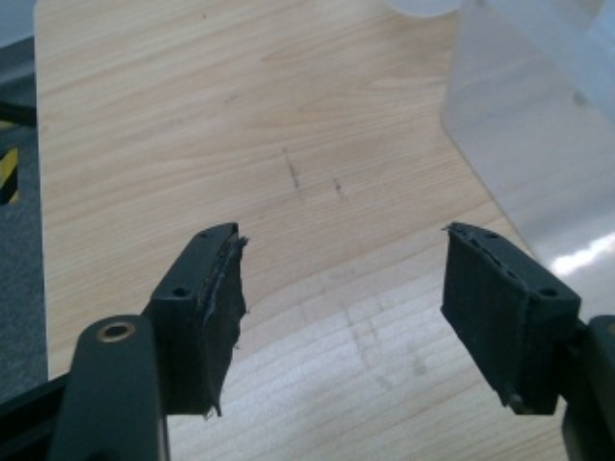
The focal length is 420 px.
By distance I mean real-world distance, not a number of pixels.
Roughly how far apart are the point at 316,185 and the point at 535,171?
107mm

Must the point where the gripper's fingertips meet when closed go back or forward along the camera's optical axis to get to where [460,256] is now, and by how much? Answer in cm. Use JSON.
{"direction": "back", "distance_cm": 1.8}

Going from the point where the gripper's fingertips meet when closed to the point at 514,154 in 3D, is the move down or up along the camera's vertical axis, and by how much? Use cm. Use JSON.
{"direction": "up", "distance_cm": 4.1}

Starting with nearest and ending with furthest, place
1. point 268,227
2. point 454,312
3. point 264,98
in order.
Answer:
1. point 454,312
2. point 268,227
3. point 264,98

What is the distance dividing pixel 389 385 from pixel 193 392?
0.409 feet

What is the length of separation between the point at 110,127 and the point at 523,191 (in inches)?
9.78

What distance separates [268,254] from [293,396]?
2.79 inches

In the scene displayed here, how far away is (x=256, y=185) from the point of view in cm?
23.8

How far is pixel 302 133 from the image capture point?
0.822ft

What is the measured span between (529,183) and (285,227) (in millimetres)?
117

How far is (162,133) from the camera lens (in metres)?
0.265

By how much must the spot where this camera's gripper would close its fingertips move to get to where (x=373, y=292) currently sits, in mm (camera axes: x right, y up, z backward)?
(24, -23, -86)

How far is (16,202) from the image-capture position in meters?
1.038

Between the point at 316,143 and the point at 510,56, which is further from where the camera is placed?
the point at 316,143

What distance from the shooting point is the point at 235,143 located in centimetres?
25.4

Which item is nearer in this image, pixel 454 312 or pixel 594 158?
pixel 454 312

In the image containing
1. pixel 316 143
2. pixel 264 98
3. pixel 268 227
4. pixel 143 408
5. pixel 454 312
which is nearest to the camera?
pixel 143 408

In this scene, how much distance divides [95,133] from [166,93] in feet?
0.177

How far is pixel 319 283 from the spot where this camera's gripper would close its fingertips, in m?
0.094

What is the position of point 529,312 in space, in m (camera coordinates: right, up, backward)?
(0.038, -0.014, -0.072)

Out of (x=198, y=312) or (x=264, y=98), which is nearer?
(x=198, y=312)

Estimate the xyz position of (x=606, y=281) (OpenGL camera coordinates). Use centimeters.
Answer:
(11.8, -2.0, -16.5)

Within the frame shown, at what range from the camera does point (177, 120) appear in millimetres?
269

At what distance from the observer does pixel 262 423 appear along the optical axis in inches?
7.05

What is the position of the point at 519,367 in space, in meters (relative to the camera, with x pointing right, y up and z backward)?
(0.038, -0.025, -0.075)

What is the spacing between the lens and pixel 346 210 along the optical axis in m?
0.223

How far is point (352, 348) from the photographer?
189 millimetres
